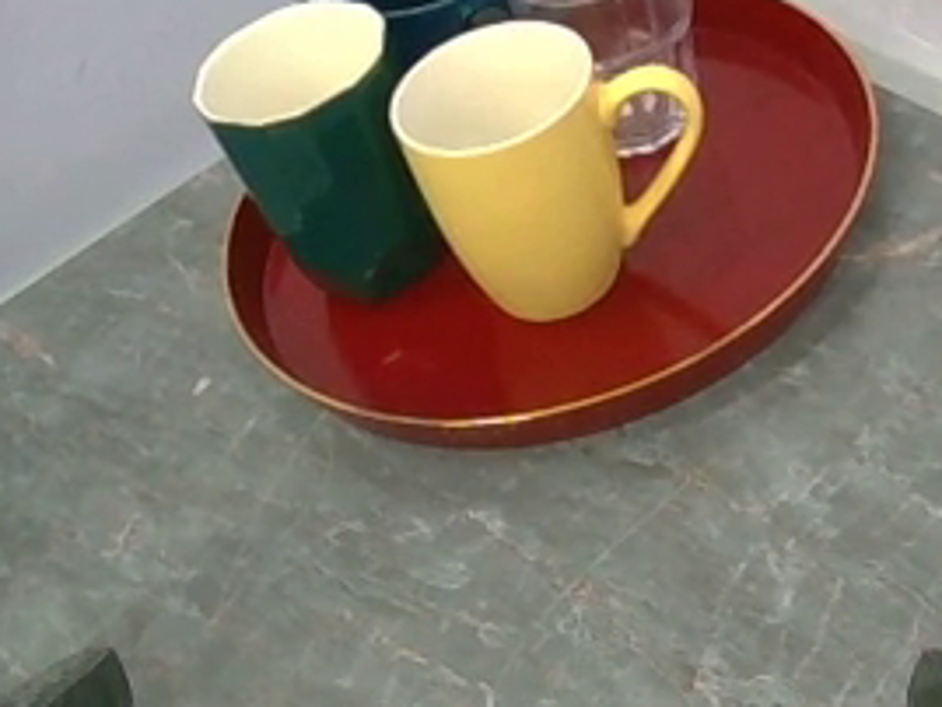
Q1. Before the grasp: does the yellow mug located at (x=509, y=110) fit within a 17 cm grip aperture? (yes/no)
A1. yes

Q2. Guess how far the red tray located at (x=421, y=369) is from the lens.
A2. roughly 58.9 cm

Q3. Quick one: depth of the yellow mug located at (x=509, y=110)?
A3. roughly 52.8 cm

